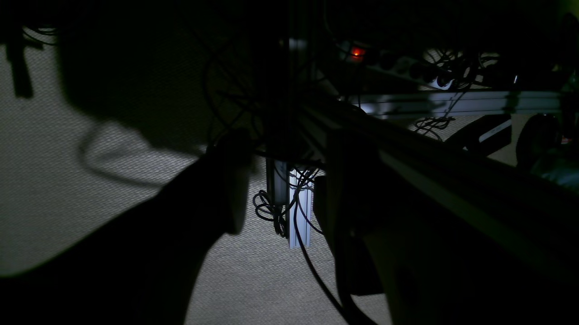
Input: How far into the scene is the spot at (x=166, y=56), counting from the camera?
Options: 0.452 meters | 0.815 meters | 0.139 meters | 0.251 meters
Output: 0.452 meters
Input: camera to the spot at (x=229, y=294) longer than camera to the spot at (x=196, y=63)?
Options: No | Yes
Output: Yes
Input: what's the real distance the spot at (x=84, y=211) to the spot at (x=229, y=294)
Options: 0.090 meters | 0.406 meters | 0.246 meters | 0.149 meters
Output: 0.406 meters
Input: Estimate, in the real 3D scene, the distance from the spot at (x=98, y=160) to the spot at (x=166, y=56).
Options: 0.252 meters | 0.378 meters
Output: 0.252 meters
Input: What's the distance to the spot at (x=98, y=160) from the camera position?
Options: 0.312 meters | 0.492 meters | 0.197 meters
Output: 0.492 meters
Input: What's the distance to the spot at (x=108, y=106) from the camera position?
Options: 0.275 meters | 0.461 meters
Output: 0.461 meters
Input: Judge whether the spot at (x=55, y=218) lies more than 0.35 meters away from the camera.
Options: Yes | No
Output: Yes
